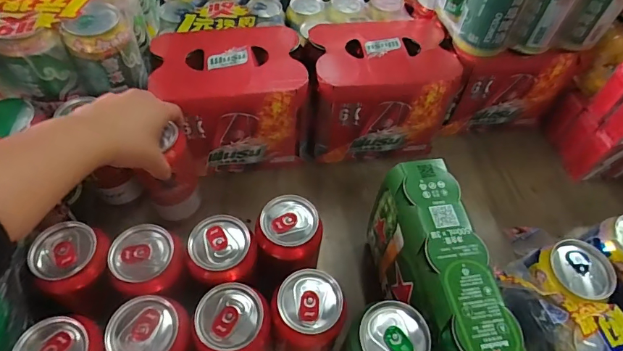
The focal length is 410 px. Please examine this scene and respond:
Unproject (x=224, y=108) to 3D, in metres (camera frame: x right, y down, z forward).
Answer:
(-0.101, -0.078, 0.472)

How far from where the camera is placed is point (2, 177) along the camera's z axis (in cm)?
25.0

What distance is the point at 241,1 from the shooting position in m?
0.64

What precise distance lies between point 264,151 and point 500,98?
1.125 feet

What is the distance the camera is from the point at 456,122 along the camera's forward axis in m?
0.62

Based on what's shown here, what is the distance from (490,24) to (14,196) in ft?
1.62

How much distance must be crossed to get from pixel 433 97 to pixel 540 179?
0.23 meters

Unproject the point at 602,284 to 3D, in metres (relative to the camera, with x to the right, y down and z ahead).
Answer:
(0.251, 0.094, 0.351)

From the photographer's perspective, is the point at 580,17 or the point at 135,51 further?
the point at 580,17

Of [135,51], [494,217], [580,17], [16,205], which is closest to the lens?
[16,205]

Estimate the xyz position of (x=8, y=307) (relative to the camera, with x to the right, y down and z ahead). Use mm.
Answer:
(-239, 104, 320)

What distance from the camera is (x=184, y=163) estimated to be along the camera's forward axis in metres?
0.46

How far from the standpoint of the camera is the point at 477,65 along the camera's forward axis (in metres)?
0.53

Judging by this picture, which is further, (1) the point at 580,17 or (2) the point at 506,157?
(2) the point at 506,157

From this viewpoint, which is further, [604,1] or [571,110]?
[571,110]

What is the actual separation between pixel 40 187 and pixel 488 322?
0.34 m

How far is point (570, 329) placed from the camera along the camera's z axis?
32.1 centimetres

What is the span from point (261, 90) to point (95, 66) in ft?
0.57

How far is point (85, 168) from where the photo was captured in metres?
0.31

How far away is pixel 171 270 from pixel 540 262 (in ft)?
1.07

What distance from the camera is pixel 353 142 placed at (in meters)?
0.56

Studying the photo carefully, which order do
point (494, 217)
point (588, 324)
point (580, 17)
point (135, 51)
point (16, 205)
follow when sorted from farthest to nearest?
point (494, 217)
point (580, 17)
point (135, 51)
point (588, 324)
point (16, 205)

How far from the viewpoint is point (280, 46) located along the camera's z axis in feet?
1.69
